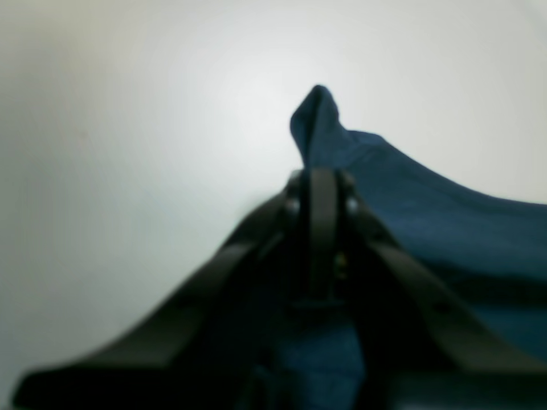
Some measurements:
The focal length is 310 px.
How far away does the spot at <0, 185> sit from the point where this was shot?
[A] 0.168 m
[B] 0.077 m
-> A
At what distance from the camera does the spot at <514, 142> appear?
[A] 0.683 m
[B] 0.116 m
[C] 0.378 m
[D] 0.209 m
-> D
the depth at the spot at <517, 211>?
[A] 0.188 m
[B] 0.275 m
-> A
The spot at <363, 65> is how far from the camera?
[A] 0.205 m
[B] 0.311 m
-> A
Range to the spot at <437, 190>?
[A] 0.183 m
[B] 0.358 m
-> A
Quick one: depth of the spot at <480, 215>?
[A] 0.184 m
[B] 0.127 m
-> A
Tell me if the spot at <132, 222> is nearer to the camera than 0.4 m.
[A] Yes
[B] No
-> A
